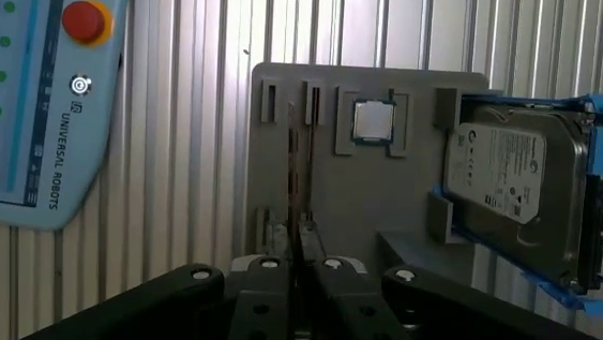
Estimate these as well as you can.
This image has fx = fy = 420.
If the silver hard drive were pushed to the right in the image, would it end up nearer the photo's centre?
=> No.
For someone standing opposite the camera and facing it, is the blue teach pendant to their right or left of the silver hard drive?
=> Right.
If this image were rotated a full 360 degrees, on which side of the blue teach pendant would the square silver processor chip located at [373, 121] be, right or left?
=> Right.
